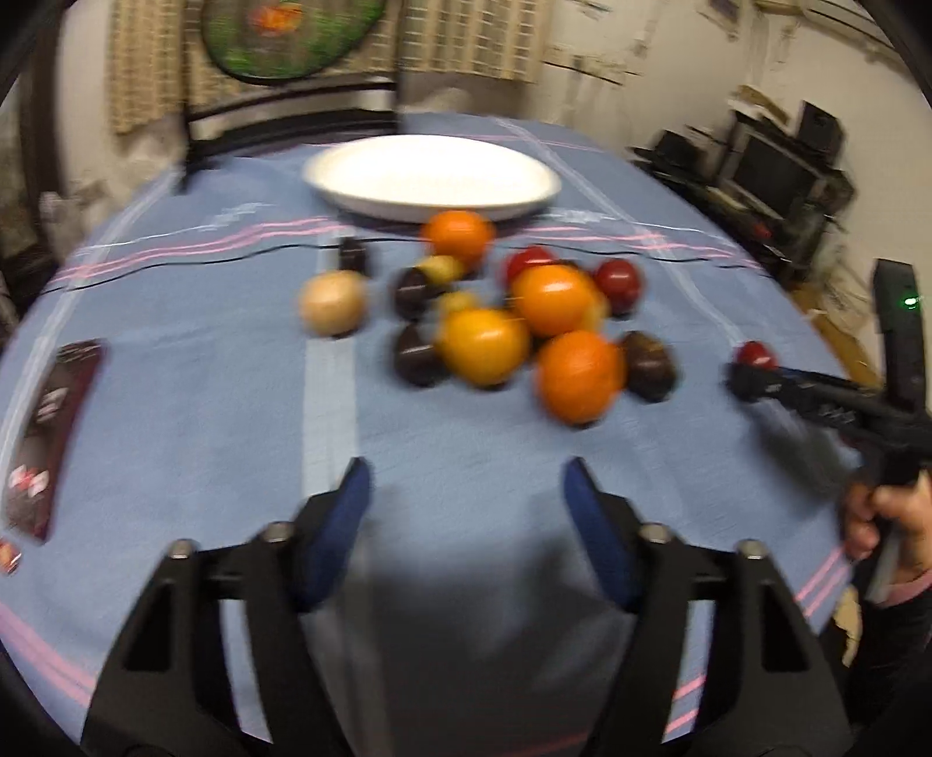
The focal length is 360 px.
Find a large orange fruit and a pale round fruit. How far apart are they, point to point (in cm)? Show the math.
Large orange fruit: pixel (581, 379), depth ≈ 15.6 cm
Pale round fruit: pixel (331, 303), depth ≈ 18.5 cm
Gap in the image plane ≈ 13.2 cm
Depth gap = 18.5 - 15.6 = 2.9 cm
Total distance = sqrt(gap in the image plane^2 + depth gap^2) = sqrt(13.2^2 + 2.9^2) = 13.5 cm
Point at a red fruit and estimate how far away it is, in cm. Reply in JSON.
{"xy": [616, 279], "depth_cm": 22.3}
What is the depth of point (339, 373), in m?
0.18
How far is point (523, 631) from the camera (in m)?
0.11
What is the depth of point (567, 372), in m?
0.16
